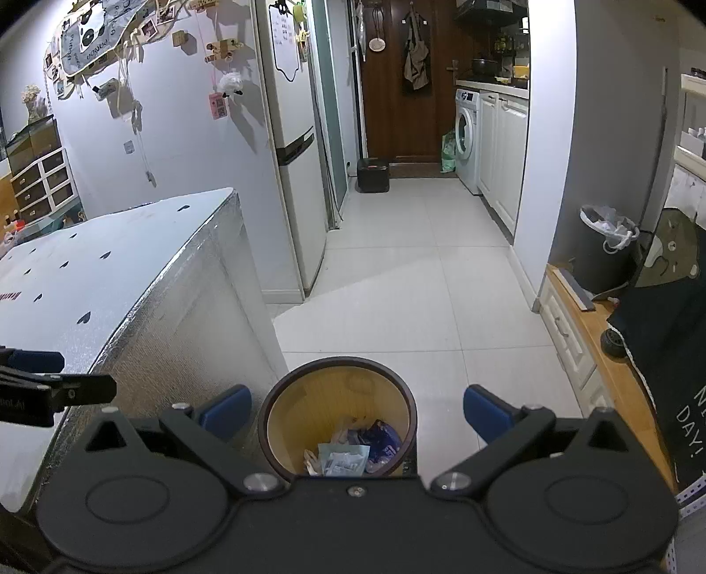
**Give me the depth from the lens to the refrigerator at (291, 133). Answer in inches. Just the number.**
45.2

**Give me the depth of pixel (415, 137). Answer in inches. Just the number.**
112.2

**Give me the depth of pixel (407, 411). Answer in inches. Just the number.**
19.3

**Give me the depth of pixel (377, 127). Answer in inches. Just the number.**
110.2

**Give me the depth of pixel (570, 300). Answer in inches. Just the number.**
40.0

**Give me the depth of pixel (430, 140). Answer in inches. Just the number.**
112.0

